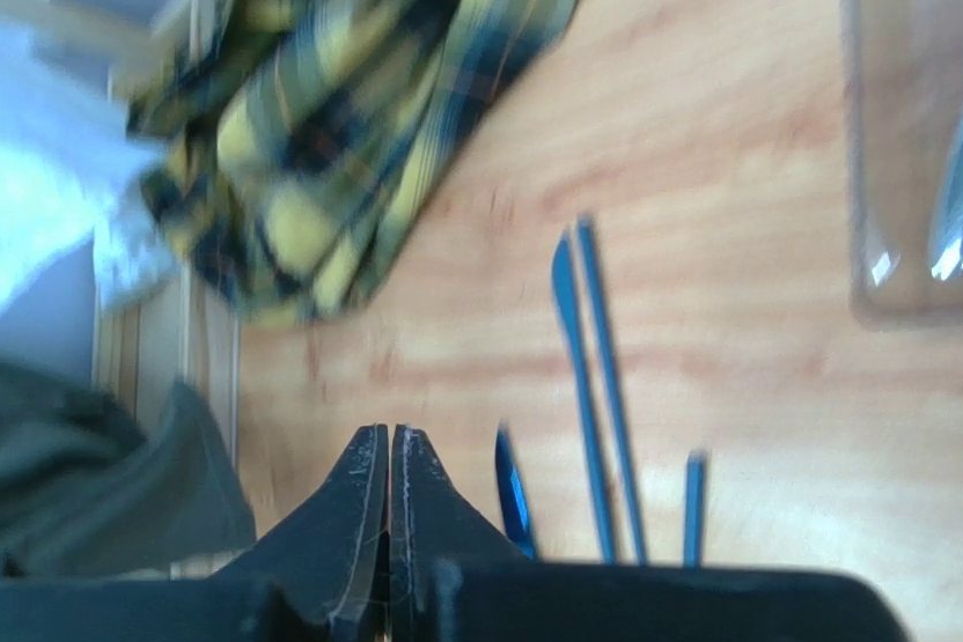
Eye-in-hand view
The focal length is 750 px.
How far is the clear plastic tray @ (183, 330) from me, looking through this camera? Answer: about 660 mm
